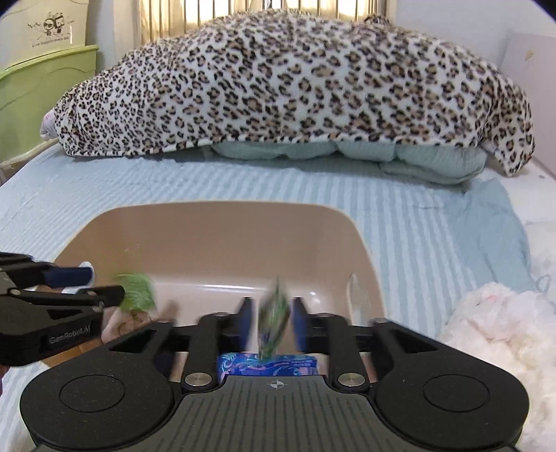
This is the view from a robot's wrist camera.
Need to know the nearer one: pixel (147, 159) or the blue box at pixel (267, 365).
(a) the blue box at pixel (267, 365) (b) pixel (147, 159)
(a) the blue box at pixel (267, 365)
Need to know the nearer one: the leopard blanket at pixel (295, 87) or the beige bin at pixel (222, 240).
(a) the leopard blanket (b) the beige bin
(b) the beige bin
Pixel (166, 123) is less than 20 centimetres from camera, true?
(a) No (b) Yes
(a) No
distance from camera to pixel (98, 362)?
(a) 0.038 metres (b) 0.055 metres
(b) 0.055 metres
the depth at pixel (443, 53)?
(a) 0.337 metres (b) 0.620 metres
(a) 0.337 metres
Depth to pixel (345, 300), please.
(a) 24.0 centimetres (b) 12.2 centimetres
(a) 24.0 centimetres
